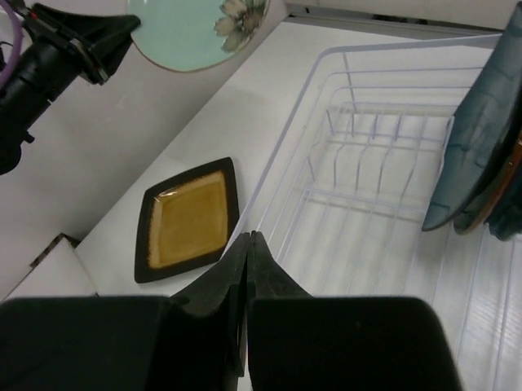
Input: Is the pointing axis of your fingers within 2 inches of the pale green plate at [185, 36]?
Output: no
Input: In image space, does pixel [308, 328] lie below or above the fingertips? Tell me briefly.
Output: Pixel [308, 328] appears below the fingertips in the photo.
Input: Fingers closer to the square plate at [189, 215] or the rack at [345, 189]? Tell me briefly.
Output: The rack, it's closer.
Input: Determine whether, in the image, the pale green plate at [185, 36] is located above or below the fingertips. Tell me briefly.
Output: The pale green plate at [185, 36] appears above the fingertips in the image.
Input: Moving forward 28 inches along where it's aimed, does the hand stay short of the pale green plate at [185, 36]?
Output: no
